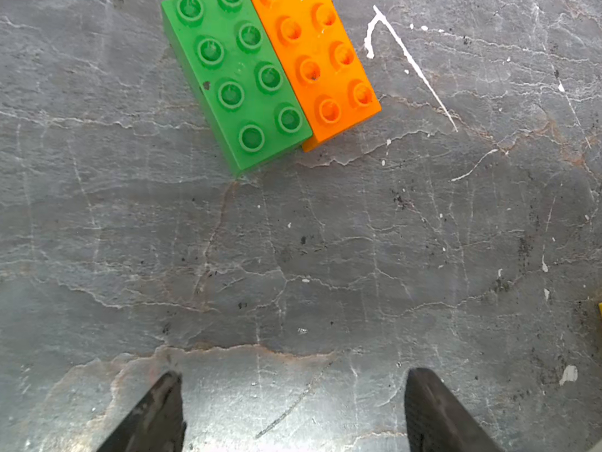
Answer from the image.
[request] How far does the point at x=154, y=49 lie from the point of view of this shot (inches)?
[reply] 5.6 inches
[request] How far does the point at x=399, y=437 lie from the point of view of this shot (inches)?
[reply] 6.6 inches
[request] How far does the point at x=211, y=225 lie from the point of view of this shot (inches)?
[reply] 5.8 inches
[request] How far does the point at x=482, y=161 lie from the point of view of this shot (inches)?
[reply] 7.3 inches
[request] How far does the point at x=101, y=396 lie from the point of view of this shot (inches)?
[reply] 5.3 inches
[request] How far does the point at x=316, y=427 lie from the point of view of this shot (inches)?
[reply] 6.2 inches
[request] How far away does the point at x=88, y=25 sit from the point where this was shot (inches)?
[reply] 5.4 inches
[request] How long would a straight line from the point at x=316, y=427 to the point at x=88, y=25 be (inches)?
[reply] 6.8 inches
